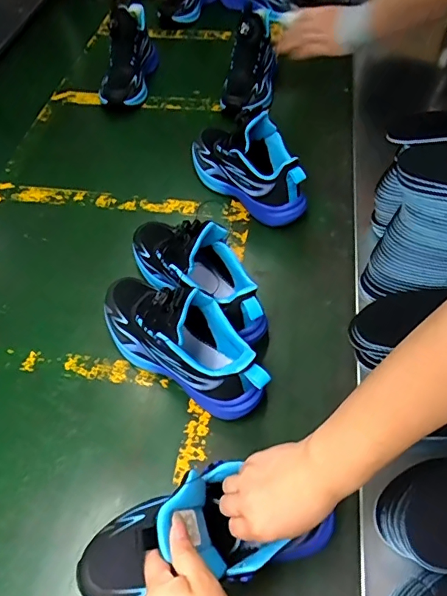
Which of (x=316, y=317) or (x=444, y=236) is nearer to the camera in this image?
(x=444, y=236)

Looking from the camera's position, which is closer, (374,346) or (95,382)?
(374,346)

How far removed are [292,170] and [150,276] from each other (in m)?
0.242

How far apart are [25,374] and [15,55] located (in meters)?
0.733

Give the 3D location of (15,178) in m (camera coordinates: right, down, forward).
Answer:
(-0.360, -0.207, 0.800)

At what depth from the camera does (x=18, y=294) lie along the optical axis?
2.129 ft

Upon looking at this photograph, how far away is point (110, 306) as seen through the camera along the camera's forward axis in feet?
1.921

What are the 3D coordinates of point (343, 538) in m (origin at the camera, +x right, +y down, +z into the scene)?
(0.118, 0.237, 0.458)

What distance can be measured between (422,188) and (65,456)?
1.601 ft

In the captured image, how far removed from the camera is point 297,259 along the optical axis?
2.241 ft

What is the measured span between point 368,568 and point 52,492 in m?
0.331

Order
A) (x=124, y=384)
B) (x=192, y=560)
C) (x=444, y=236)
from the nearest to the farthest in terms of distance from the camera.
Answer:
(x=192, y=560), (x=444, y=236), (x=124, y=384)

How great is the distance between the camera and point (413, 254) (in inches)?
21.61

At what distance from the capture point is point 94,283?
2.153 ft

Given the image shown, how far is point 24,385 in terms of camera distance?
573mm

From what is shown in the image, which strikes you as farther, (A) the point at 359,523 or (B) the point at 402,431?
(A) the point at 359,523

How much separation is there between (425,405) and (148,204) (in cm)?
55.8

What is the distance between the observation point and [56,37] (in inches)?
45.91

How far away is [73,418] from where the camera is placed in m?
0.548

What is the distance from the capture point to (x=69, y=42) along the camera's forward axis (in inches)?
49.56

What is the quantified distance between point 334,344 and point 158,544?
32.7 cm

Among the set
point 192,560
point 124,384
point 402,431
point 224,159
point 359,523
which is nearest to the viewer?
point 402,431

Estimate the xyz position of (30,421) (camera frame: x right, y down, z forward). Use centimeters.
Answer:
(-22.6, 14.5, 54.8)
